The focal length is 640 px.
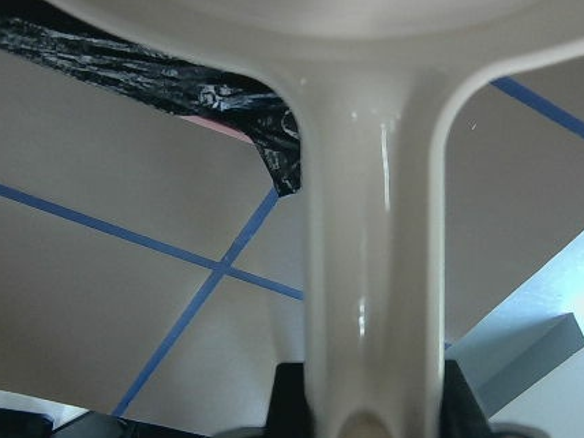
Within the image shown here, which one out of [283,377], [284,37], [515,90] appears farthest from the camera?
[515,90]

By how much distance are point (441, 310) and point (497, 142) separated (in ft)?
1.10

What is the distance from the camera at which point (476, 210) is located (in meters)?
0.49

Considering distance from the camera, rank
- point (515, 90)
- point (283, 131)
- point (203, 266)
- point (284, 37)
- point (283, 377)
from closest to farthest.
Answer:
1. point (283, 377)
2. point (284, 37)
3. point (283, 131)
4. point (515, 90)
5. point (203, 266)

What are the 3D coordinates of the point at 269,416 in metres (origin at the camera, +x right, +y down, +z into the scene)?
(-0.004, 0.038, 0.123)

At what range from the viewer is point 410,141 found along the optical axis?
0.14 metres

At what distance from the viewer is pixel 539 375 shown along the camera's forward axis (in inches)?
70.35

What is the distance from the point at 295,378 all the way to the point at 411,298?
31mm

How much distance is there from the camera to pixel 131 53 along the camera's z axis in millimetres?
280

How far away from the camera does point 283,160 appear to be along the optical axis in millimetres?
318

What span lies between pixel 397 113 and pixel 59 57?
18.9 cm

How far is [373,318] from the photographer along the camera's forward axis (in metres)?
0.14

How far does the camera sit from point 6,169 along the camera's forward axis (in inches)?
17.34

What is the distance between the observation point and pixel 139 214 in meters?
0.47

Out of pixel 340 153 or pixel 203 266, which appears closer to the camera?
pixel 340 153

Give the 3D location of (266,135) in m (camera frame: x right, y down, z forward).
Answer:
(-0.012, -0.040, 0.310)

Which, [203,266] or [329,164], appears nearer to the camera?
[329,164]

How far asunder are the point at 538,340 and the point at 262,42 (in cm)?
184.9

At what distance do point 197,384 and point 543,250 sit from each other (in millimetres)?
339

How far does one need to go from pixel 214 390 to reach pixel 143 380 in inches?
2.67

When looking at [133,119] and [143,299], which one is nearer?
[133,119]

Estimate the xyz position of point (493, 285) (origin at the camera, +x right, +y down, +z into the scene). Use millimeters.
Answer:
(174, 58, 543)

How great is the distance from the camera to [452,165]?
458 millimetres
